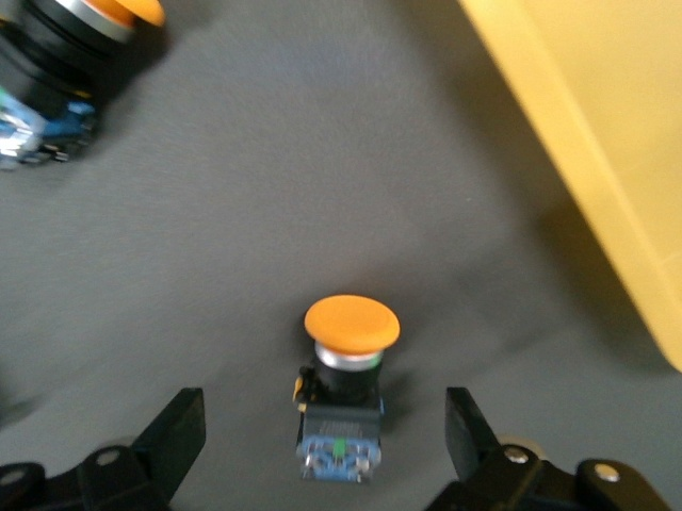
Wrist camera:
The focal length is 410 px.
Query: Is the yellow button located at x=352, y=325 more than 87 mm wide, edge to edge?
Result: no
